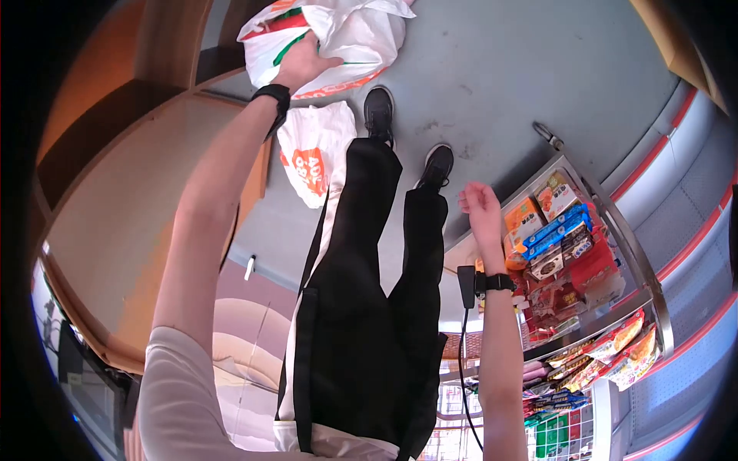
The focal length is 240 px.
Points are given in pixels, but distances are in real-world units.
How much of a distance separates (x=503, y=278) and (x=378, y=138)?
541 millimetres

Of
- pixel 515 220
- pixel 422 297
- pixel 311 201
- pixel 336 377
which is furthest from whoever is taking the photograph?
pixel 311 201

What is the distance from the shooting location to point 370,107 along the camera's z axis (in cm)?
66.9

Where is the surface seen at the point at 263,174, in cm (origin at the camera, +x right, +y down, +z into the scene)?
(-55.3, -27.8, 92.2)

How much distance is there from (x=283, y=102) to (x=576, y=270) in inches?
32.35

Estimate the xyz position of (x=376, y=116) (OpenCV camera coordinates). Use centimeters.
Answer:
(-3.5, -37.9, 67.2)

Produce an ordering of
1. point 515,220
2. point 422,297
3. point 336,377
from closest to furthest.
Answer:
point 336,377
point 422,297
point 515,220

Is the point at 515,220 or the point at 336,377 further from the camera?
the point at 515,220

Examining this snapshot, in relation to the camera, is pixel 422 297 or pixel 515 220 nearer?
pixel 422 297

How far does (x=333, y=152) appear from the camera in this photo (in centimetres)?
76.4

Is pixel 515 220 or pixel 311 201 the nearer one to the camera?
pixel 515 220

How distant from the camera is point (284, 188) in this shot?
1.095 metres

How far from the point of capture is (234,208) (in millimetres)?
226

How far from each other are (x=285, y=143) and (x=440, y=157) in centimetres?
54.2

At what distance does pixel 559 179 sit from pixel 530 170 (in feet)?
0.725

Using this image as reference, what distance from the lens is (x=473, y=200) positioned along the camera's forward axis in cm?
40.6

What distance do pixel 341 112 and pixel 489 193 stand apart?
538 millimetres

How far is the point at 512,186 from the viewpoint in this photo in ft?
2.936

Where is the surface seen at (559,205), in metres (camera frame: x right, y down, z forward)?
(0.508, -0.095, 0.558)

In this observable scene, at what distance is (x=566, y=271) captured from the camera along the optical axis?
0.628 metres

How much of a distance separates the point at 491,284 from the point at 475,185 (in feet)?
0.643

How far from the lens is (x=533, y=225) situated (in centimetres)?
63.6

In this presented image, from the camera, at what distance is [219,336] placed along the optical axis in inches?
47.60
